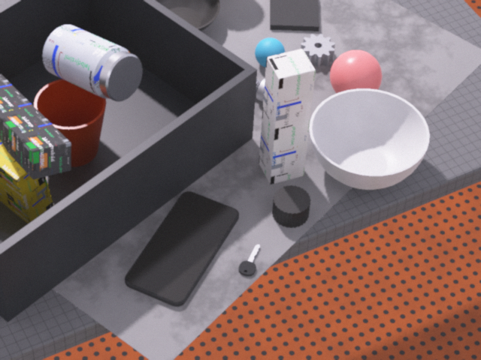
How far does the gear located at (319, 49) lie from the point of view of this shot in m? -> Close to 1.80 metres.
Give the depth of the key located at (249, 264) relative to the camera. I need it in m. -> Estimated at 1.58 metres.
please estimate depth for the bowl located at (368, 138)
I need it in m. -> About 1.71 metres.
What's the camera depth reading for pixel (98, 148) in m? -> Roughly 1.68 metres.
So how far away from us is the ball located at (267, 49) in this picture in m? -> The ball located at (267, 49) sits about 1.77 metres away.
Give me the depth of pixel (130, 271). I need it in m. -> Maybe 1.56 metres.
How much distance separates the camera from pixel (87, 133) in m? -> Approximately 1.62 metres.
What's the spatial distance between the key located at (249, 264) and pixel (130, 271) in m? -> My estimate is 0.14 metres.
